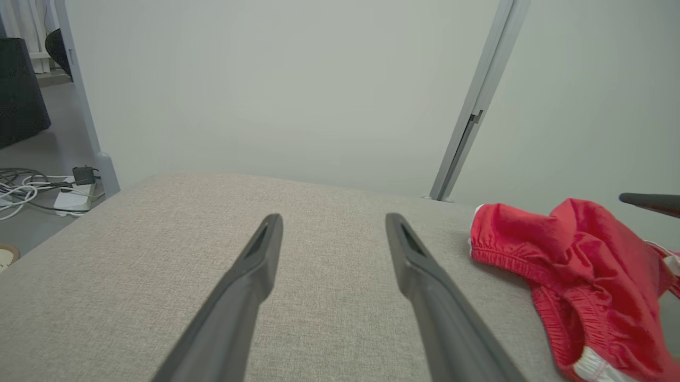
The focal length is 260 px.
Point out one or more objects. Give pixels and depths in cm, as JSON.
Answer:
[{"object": "garment", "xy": [579, 250], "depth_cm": 26.2}]

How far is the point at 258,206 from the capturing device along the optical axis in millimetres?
363

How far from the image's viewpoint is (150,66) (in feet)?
1.976

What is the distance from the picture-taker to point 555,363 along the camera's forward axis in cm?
21.5

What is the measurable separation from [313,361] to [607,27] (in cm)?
90.0

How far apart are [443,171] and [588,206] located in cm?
46.1

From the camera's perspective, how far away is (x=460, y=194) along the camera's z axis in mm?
791

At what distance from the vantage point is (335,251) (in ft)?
0.975

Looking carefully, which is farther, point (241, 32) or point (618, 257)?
point (241, 32)

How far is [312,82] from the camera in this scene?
625 millimetres

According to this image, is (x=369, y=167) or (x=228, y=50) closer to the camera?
(x=228, y=50)

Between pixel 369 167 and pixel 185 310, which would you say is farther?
pixel 369 167

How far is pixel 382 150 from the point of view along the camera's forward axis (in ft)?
2.334

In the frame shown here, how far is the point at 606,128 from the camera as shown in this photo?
669 millimetres

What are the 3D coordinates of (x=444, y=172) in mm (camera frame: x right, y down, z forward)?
(298, -86, 749)

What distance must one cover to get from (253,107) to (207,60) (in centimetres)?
14.1

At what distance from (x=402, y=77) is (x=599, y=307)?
56.7 centimetres

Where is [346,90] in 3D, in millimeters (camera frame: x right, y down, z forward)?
(14, -272, 635)
